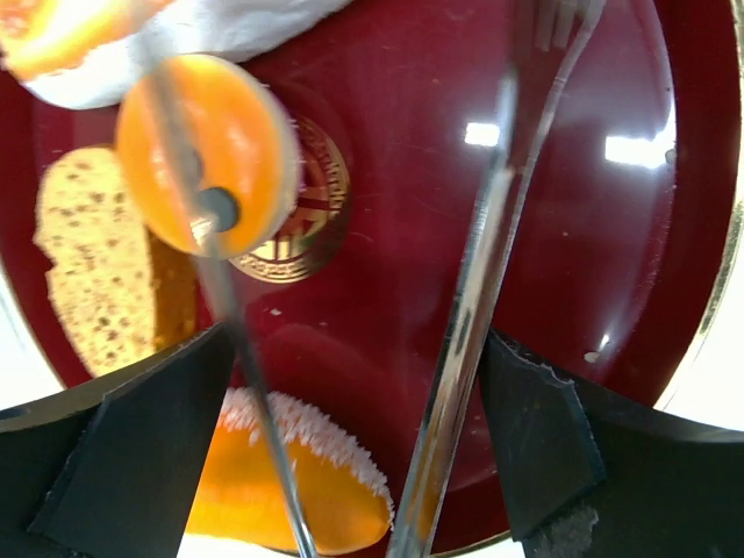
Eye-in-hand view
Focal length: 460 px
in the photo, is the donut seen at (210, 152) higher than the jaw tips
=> yes
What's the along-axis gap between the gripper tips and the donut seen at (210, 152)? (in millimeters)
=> 47 millimeters
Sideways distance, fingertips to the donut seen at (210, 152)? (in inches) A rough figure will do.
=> left: 2 inches
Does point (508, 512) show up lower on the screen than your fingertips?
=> yes
